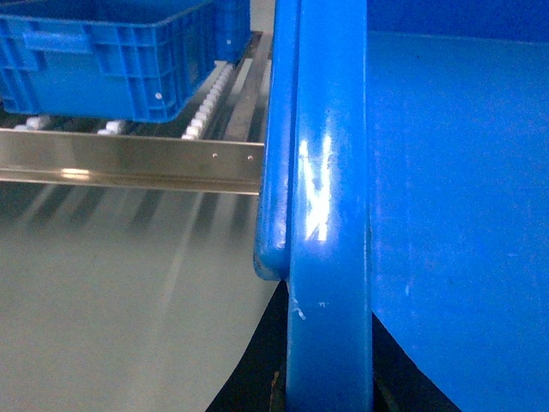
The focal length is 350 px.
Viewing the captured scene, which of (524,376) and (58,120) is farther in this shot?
(58,120)

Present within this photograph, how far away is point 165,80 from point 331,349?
2.163 ft

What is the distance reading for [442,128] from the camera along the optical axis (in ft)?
0.823

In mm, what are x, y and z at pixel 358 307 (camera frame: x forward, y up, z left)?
(65, -18, -14)

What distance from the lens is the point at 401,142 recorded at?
0.250 meters

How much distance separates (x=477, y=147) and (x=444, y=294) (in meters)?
0.111

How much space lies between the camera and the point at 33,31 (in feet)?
1.783

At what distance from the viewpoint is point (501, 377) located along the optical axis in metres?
0.207

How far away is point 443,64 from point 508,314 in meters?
0.190

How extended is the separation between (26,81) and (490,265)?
731mm

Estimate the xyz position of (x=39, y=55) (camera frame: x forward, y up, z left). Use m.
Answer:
(0.570, 0.262, 0.403)

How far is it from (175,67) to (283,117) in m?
0.652

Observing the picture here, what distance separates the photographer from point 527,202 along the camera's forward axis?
0.806ft

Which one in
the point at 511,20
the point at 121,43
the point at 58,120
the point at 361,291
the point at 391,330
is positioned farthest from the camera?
the point at 58,120

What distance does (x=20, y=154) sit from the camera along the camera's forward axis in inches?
23.08

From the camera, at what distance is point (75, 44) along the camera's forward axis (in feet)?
1.780

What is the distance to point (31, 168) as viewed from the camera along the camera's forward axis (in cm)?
60.9

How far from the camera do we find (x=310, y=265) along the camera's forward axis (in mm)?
67

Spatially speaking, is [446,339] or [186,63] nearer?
[446,339]

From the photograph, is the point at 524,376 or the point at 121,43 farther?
the point at 121,43

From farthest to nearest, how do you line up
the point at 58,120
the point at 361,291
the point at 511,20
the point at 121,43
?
1. the point at 58,120
2. the point at 121,43
3. the point at 511,20
4. the point at 361,291

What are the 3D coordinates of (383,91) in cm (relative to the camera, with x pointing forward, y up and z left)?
(26.2, 9.2, -7.6)

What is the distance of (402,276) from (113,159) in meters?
0.539
